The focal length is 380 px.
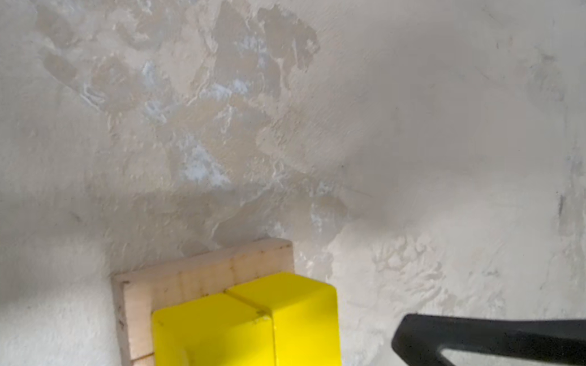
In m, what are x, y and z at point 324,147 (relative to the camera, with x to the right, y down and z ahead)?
(0.014, -0.017, 0.201)

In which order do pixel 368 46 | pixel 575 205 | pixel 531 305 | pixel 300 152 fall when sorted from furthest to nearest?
pixel 575 205
pixel 531 305
pixel 368 46
pixel 300 152

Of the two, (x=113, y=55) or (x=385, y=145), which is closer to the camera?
(x=113, y=55)

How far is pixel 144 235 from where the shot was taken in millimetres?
137

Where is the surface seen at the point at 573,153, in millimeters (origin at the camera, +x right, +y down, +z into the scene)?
(281, -28, 442)

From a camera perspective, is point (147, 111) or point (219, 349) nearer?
point (219, 349)

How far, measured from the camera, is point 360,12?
219 millimetres

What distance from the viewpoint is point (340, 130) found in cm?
20.9

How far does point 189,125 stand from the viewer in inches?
5.90

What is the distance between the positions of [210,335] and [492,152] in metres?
0.28

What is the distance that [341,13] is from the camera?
209mm

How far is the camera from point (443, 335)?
0.462 feet

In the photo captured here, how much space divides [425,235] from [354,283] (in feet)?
0.23

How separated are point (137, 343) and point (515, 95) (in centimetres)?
34.5

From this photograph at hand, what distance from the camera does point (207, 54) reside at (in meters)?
0.16

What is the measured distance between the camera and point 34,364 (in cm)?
11.2

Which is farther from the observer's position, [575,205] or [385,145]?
[575,205]

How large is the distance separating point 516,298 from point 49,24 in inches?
15.13

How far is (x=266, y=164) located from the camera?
0.18 metres

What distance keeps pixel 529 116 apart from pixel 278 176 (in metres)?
0.28

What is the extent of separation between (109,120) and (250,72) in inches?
2.63

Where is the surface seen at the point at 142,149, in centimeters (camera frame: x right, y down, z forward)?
(-5.8, -1.2, 13.7)

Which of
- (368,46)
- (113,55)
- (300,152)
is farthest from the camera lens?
(368,46)
